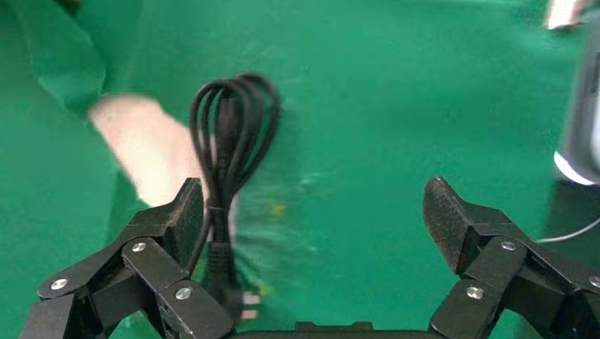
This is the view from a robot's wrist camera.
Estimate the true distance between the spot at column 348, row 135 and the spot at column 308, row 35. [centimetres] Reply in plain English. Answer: Straight-line distance, the spot at column 348, row 135 to the spot at column 308, row 35: 9.0 centimetres.
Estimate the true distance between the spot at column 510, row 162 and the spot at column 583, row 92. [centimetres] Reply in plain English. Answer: Straight-line distance, the spot at column 510, row 162 to the spot at column 583, row 92: 7.4 centimetres.
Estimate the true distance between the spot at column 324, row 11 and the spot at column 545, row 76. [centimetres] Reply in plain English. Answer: Straight-line distance, the spot at column 324, row 11 to the spot at column 545, row 76: 18.0 centimetres.
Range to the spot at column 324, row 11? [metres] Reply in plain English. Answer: The spot at column 324, row 11 is at a depth of 0.282 metres.
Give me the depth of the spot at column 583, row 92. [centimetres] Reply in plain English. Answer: The spot at column 583, row 92 is at a depth of 26.6 centimetres.
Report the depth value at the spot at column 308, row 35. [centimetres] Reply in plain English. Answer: In camera coordinates, the spot at column 308, row 35 has a depth of 28.4 centimetres.
